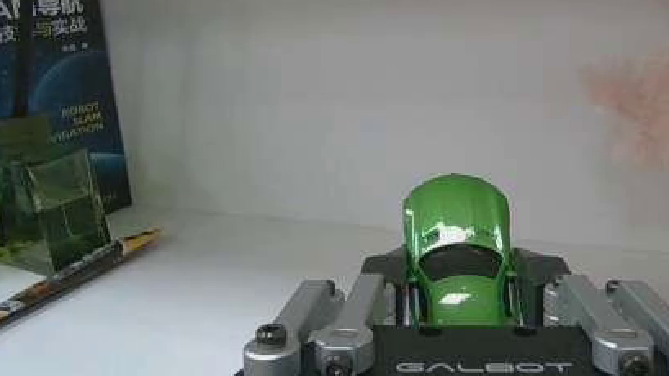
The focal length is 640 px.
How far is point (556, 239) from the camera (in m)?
0.437
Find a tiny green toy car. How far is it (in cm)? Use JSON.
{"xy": [458, 216], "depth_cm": 22.0}
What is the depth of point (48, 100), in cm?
53.1
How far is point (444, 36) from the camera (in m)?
0.431
